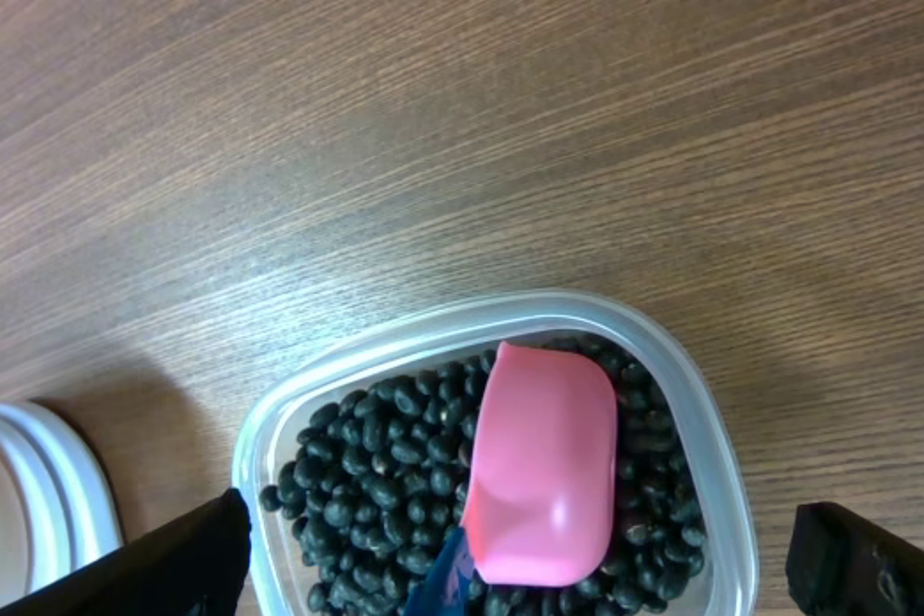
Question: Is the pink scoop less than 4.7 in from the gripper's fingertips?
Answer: yes

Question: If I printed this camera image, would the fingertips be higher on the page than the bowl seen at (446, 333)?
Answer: no

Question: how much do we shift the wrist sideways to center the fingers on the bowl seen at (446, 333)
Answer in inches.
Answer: 1.0 in to the left

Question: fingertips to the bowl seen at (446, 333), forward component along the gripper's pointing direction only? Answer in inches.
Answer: 3.3 in

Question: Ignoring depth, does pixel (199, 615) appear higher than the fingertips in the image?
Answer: no

